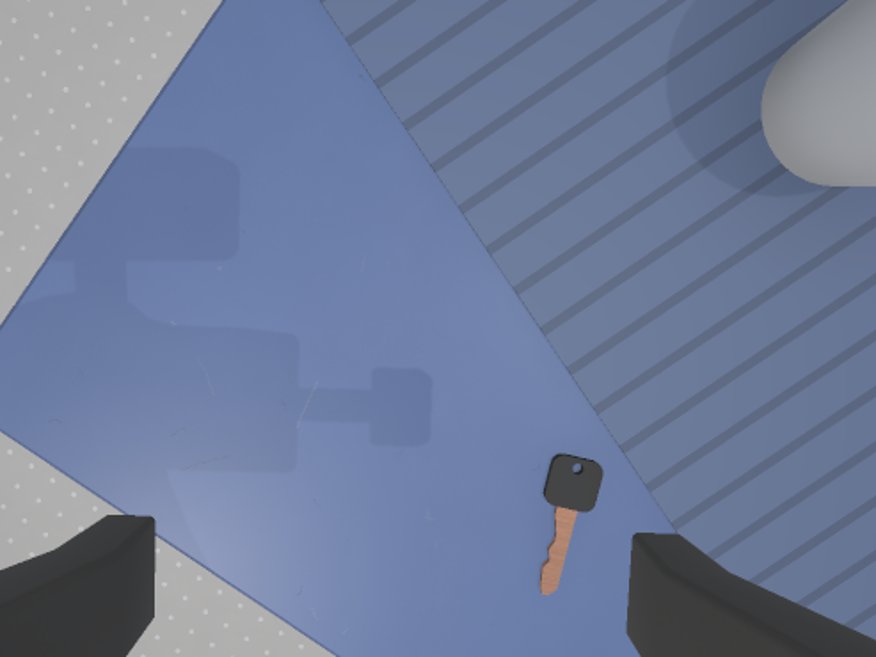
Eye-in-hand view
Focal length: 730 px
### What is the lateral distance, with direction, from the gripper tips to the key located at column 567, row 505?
Right 6.1 cm

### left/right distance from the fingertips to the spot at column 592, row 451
Right 7.1 cm

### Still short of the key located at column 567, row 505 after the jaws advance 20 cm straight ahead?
No

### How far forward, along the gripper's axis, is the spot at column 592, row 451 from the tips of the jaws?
13.7 cm

